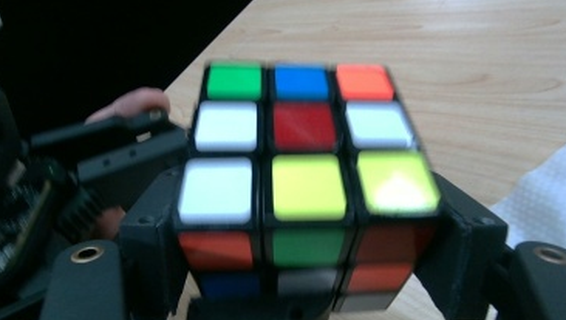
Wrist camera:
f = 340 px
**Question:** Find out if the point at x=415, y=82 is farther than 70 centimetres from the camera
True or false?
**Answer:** false

